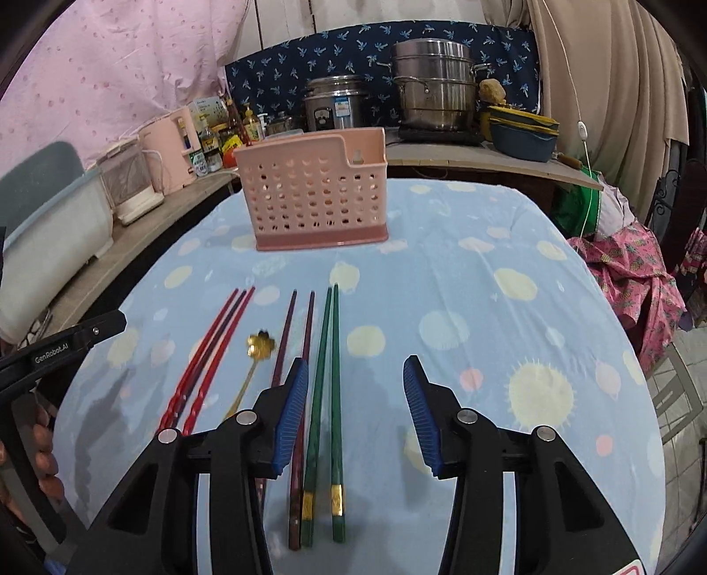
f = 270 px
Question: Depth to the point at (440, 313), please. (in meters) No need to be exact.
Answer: 0.25 m.

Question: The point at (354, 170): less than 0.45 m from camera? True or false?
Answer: True.

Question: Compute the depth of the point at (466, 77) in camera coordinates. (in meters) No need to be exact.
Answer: 0.59 m.

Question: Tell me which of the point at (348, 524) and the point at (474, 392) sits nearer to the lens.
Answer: The point at (348, 524).

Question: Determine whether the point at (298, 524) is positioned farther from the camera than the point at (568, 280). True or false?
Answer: False.

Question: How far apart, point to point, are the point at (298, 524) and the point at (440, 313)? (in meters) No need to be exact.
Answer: 0.21 m.

